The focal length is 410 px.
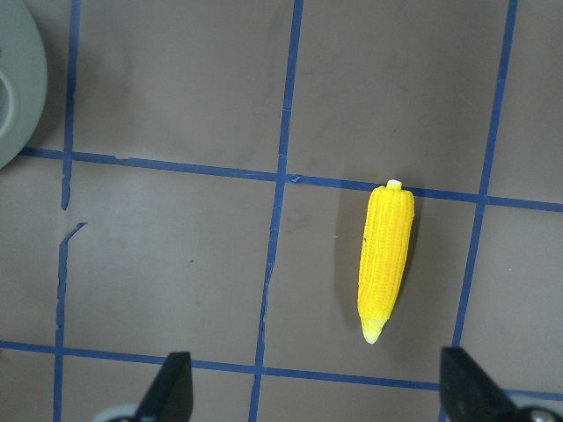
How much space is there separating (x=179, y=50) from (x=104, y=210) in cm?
20.1

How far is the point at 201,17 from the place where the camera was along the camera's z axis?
445 millimetres

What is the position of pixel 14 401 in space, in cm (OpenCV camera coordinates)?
(-33.4, 23.6, 50.6)

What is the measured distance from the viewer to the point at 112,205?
0.47m

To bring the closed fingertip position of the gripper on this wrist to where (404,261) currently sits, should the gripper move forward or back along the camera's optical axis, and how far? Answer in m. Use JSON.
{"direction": "forward", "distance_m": 0.288}

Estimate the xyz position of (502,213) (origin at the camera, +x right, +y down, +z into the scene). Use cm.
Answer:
(25.8, 0.1, 47.9)

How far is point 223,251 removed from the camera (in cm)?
48.2

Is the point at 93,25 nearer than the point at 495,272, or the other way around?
the point at 93,25

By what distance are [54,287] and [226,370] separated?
230 millimetres

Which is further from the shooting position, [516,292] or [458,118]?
[516,292]

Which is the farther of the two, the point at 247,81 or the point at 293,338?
the point at 293,338

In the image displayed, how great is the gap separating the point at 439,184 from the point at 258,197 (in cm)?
21.0

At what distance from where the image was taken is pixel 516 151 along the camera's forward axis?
0.47m

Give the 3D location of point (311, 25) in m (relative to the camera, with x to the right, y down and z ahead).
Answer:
(0.032, -0.206, 0.447)

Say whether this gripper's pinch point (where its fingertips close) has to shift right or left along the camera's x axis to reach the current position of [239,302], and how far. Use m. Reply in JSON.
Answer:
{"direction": "left", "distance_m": 0.064}

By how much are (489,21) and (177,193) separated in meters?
0.40

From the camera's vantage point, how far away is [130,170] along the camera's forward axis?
467 mm

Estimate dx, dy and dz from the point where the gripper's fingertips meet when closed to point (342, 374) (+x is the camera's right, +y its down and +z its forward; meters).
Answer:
(0.062, 0.144, 0.345)

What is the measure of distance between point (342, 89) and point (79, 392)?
48.5 cm

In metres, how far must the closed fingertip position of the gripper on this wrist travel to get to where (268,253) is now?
0.32

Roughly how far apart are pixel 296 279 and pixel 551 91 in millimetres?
360

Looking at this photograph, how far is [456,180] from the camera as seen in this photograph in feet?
1.55

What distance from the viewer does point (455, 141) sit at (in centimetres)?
46.6

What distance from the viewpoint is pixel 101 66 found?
451 mm

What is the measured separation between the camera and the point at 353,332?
498 millimetres
